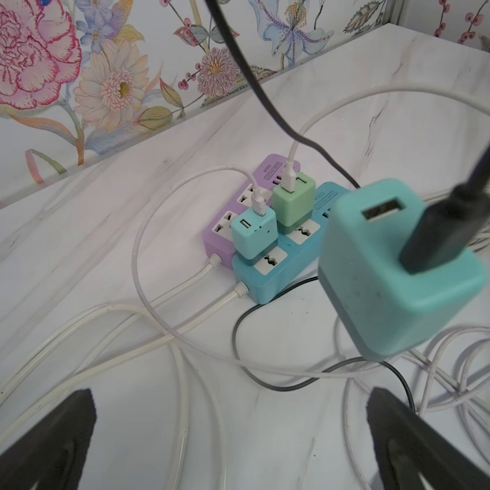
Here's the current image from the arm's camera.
(1) To move the teal power strip near <269, 279> onto the spot where the teal charger block near <395, 268> is, which way and how far in camera left/right, up/down and forward/back? Give it in mm. Count right and down and forward as positive.
Solution: 18, -22, -177
(2) Which direction on screen, down or up, brings the green charger near <293, 205> to the teal power strip near <269, 279>?
Solution: down
(3) With the purple power strip near <221, 227> as the goal, is the required motion of the teal charger block near <395, 268> to the left or to the right in the image?
Solution: left
(4) gripper needs to avoid the small teal charger near <254, 235> — move left or right?
Solution: left
(5) What depth direction, closer to the camera or farther from it, takes the teal charger block near <395, 268> to the green charger near <293, 205>?
Solution: farther
